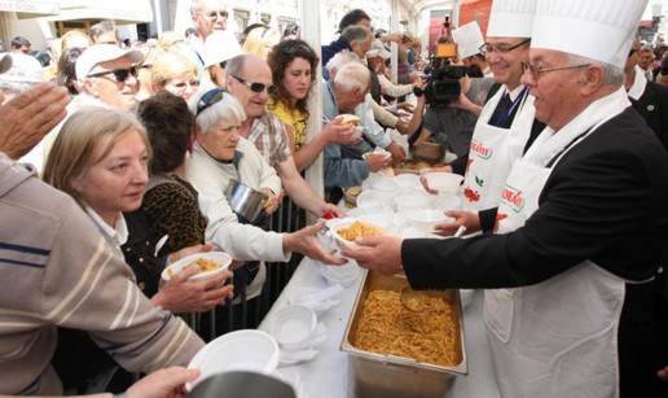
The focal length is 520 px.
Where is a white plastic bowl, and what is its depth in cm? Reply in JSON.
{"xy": [236, 354], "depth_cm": 96.6}
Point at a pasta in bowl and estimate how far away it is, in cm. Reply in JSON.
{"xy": [202, 263], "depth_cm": 130.1}
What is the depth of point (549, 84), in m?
1.151
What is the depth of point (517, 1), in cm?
171.7
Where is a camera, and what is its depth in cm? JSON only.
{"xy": [443, 77], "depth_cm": 262.8}
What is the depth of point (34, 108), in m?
1.030
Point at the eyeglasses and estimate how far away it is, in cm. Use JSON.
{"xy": [543, 70], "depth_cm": 116.6}
